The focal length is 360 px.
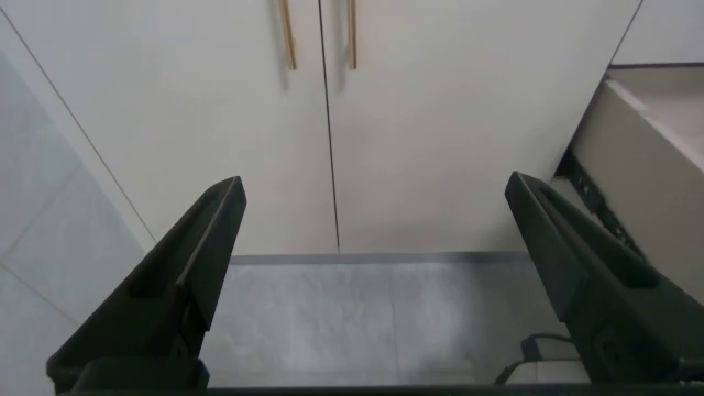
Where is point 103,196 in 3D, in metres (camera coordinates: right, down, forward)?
(-0.450, -0.008, 0.654)

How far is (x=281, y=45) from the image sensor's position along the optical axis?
1.558 ft

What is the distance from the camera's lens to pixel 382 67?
49.9 cm

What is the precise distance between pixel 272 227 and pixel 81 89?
380 mm

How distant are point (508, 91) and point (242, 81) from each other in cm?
38.6

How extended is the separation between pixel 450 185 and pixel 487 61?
0.233 meters

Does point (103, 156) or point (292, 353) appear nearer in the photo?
point (103, 156)

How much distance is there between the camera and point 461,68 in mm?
504

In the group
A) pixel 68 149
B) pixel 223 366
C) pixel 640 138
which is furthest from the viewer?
pixel 223 366

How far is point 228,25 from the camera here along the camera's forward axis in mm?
455

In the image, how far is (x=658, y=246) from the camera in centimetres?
44.8

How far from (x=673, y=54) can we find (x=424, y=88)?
0.344 m

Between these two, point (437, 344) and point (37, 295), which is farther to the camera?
point (437, 344)

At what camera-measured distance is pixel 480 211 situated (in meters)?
0.716

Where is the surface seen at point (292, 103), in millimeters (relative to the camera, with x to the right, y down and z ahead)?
(-88, -144, 537)

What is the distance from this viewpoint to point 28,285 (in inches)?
20.25

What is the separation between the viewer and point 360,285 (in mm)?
865

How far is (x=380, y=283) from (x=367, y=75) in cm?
52.1

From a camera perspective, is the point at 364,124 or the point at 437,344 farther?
the point at 437,344

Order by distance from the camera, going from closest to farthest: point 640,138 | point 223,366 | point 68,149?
point 640,138 < point 68,149 < point 223,366

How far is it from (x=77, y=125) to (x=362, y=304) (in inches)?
24.93

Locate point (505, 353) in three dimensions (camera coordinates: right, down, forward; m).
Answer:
(0.318, 0.315, 0.741)

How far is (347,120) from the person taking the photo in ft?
1.832
